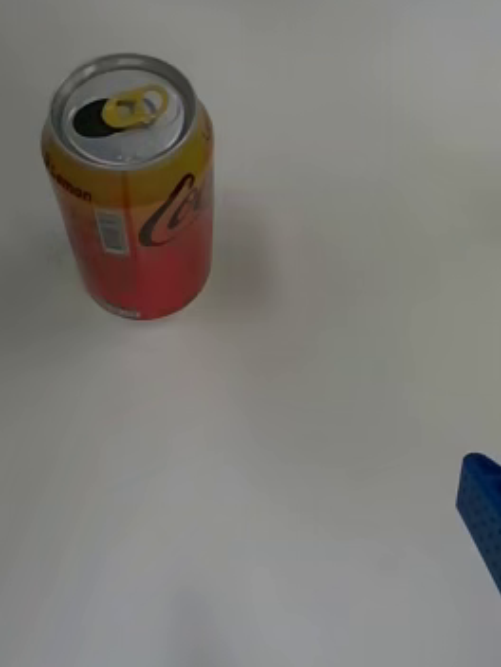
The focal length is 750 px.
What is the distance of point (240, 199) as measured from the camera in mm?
398

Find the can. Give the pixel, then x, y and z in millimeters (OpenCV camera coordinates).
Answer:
(131, 188), at (-43, -52, 263)

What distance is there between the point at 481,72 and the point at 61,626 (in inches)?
14.82

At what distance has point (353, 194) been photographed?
0.406 metres

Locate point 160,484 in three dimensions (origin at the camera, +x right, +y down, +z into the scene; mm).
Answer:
(-40, 66, 334)

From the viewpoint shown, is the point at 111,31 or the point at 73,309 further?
the point at 111,31

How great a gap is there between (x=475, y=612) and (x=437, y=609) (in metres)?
0.016

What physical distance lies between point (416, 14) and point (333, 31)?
56 mm

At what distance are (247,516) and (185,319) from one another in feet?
0.320

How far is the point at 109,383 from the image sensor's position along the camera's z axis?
1.144 ft

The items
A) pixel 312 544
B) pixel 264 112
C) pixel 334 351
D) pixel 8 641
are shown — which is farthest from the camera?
pixel 264 112

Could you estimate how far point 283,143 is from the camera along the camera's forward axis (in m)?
0.417

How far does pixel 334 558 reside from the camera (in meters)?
0.329

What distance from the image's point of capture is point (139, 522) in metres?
0.326

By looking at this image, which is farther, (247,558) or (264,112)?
(264,112)

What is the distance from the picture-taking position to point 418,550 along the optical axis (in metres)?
0.334

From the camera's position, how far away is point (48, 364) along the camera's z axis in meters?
0.349

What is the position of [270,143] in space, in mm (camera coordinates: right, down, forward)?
(11, -108, 416)
